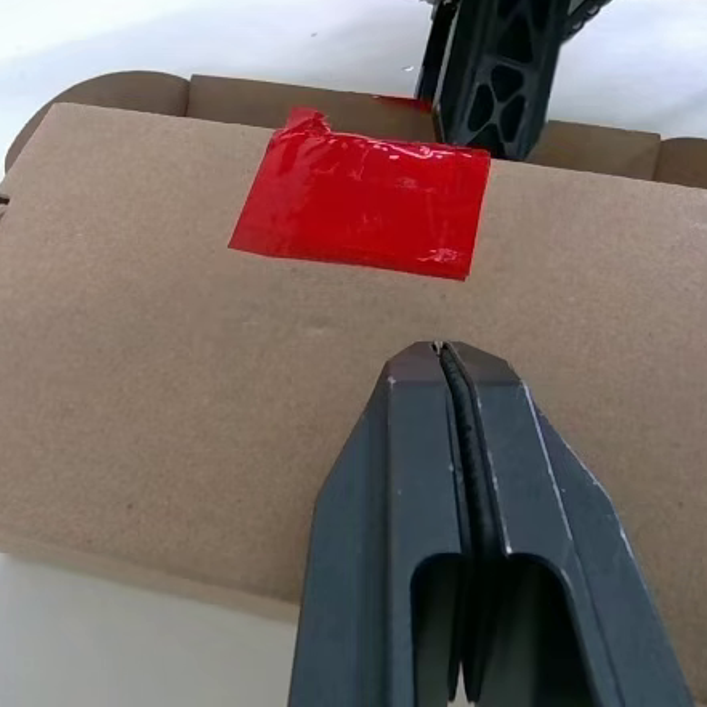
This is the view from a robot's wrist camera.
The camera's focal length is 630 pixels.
Quick question, how long is the red tape, in cm? Roughly is fine. About 5 cm.
Determine the distance from the box at (122, 395) to the red tape at (335, 197). In cm, please. Roughly is fine. About 5 cm.
